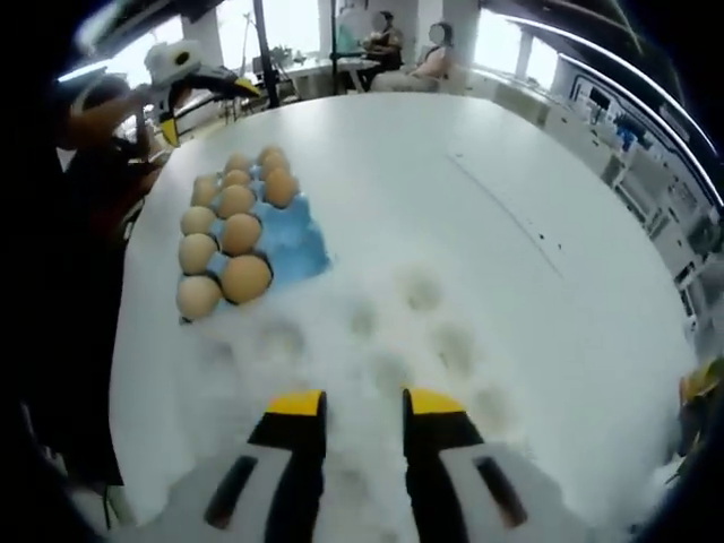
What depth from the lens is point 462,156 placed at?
1.127 feet

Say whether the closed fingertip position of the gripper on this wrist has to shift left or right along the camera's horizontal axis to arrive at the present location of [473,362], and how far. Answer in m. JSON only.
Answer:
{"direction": "right", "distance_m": 0.067}

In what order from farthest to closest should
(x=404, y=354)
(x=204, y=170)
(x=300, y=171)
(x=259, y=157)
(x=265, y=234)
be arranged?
(x=204, y=170)
(x=300, y=171)
(x=259, y=157)
(x=265, y=234)
(x=404, y=354)

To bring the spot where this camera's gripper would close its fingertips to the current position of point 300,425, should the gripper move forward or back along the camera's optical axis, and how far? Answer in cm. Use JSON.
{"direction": "back", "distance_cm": 5.6}

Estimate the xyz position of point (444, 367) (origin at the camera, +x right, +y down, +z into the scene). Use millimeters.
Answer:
(52, 58, 143)

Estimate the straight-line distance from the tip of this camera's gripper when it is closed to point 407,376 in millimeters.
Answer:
19

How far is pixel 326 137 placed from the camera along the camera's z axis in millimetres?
375

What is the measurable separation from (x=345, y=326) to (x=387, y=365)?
0.038 meters

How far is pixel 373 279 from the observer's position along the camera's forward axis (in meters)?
0.176

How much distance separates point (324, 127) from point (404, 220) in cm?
31.6

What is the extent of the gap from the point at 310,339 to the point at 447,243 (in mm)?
163

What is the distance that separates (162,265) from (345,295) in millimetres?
241

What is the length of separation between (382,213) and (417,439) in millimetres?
225

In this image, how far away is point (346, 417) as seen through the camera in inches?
4.82

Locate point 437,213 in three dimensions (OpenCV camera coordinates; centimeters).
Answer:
(8.2, -7.4, 25.5)

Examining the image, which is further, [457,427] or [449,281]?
[449,281]

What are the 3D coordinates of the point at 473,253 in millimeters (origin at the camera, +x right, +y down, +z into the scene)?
(110, -25, 223)

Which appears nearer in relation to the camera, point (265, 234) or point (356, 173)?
point (265, 234)

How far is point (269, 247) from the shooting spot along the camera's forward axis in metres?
0.185

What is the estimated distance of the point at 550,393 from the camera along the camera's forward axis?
0.465ft

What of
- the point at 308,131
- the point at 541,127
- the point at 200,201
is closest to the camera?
the point at 200,201

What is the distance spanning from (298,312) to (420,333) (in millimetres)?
84

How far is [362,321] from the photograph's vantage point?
0.157 metres

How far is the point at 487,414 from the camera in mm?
132

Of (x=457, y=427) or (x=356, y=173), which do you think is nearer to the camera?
(x=457, y=427)

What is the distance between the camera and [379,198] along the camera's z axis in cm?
26.8

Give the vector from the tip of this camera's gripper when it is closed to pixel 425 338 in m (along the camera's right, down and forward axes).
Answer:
(0.030, -0.015, 0.025)
